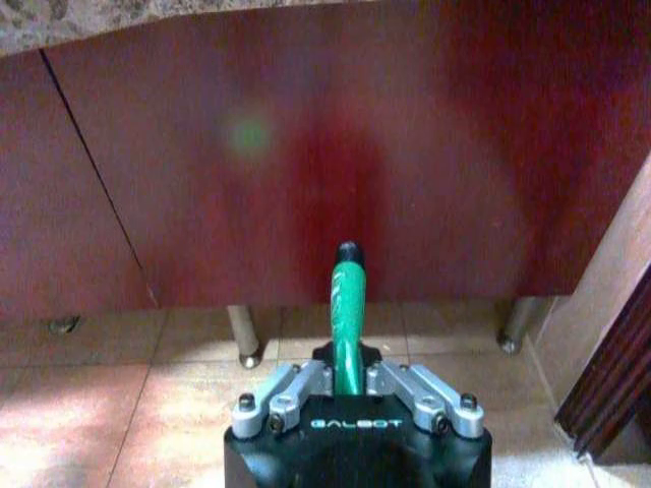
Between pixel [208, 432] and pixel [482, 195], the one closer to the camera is pixel [482, 195].
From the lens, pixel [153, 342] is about 83.0cm away.
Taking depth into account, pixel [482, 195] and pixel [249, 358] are 54.5cm apart.
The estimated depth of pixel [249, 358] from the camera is 75.5cm.
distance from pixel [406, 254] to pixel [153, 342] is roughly 65.7cm
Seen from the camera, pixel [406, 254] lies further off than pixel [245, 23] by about 17.5cm.
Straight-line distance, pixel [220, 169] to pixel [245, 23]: 15.4cm.
